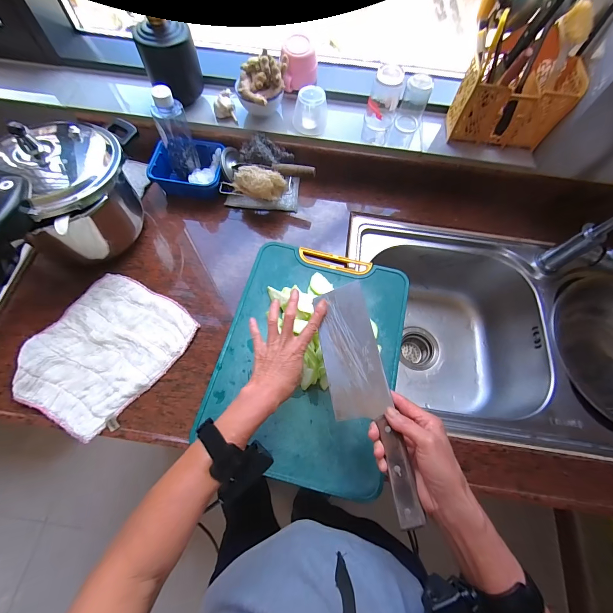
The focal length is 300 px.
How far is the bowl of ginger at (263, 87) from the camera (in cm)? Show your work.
Endpoints: (263, 50), (263, 117)
True size ≈ 13.1 cm
Apparent size = 117 - 50 = 67 px
Distance = focal length * true size / apparent size = 300 * 13.1 / 67 = 58.7 cm
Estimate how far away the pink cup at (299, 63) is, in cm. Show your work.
Endpoints: (292, 34), (299, 90)
True size ≈ 11.4 cm
Apparent size = sqrt((299 - 292)^2 + (90 - 34)^2) = 56 px
Distance = focal length * true size / apparent size = 300 * 11.4 / 56 = 61.1 cm
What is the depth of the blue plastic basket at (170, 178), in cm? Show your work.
Endpoints: (146, 172), (221, 172)
True size ≈ 16.1 cm
Apparent size = 221 - 146 = 75 px
Distance = focal length * true size / apparent size = 300 * 16.1 / 75 = 64.4 cm
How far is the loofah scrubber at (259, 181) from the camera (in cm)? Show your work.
Endpoints: (234, 173), (287, 188)
True size ≈ 10.9 cm
Apparent size = sqrt((287 - 234)^2 + (188 - 173)^2) = 55 px
Distance = focal length * true size / apparent size = 300 * 10.9 / 55 = 59.5 cm
